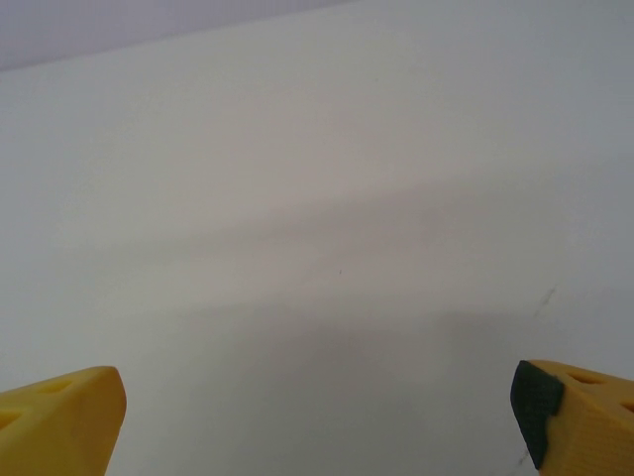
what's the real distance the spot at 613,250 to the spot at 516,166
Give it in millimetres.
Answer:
61 millimetres.
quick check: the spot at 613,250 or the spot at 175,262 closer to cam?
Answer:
The spot at 613,250.
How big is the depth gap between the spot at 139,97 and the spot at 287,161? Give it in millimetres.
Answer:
74 millimetres.
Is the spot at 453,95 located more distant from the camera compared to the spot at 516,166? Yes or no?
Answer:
Yes.
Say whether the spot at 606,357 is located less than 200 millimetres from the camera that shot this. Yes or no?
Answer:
Yes.
